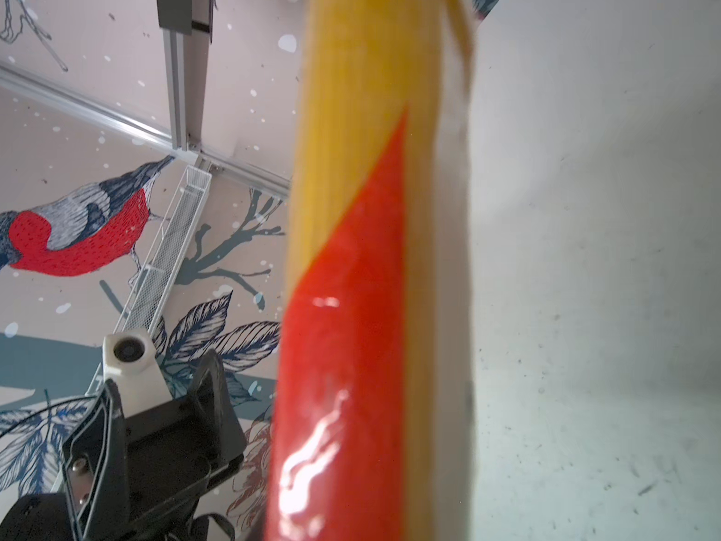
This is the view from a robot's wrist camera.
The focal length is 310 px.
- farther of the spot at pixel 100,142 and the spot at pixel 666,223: the spot at pixel 100,142
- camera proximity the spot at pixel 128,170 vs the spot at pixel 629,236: the spot at pixel 629,236
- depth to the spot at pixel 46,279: 588 millimetres
